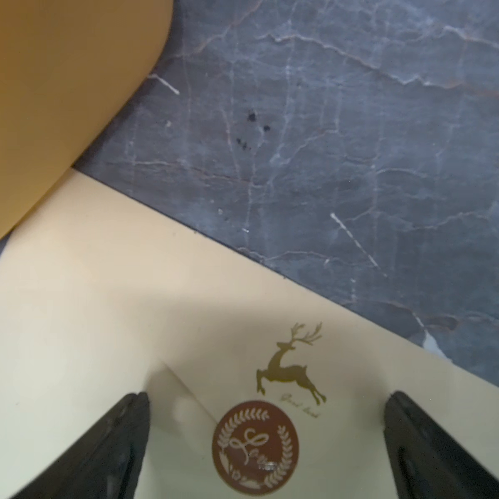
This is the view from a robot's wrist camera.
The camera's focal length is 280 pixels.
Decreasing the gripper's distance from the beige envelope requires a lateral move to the left.
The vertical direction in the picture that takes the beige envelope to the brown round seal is down.
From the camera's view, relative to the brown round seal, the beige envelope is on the left.
